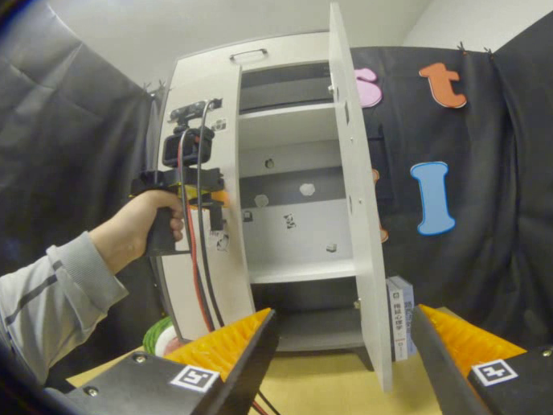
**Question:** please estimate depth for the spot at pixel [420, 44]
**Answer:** about 697 mm

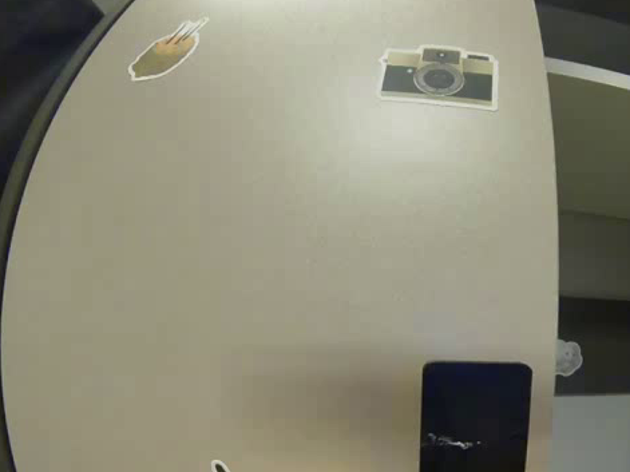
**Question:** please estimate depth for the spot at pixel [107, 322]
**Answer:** about 159 mm

